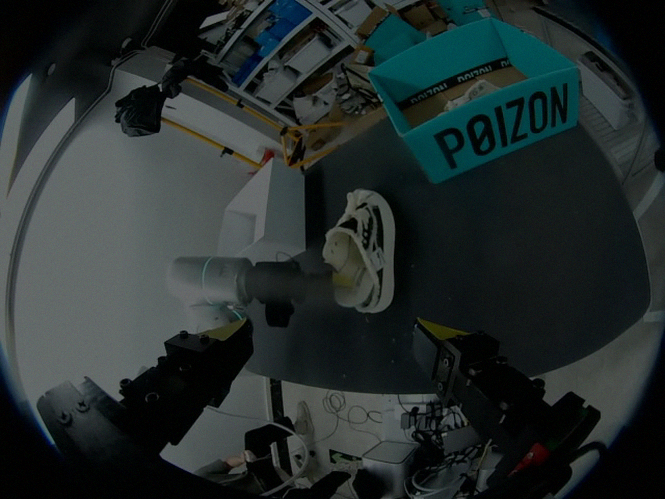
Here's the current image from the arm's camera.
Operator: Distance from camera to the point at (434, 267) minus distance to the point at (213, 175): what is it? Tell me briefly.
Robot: -56.0 inches.
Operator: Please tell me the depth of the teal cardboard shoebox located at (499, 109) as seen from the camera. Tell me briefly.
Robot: Depth: 8.4 inches.
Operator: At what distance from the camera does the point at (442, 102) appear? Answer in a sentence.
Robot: I'd say 16.5 inches.
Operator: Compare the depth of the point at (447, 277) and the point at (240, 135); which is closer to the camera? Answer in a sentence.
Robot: The point at (447, 277) is nearer.
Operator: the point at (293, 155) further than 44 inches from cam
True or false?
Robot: true
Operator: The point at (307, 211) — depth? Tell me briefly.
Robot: Somewhere near 26.5 inches.
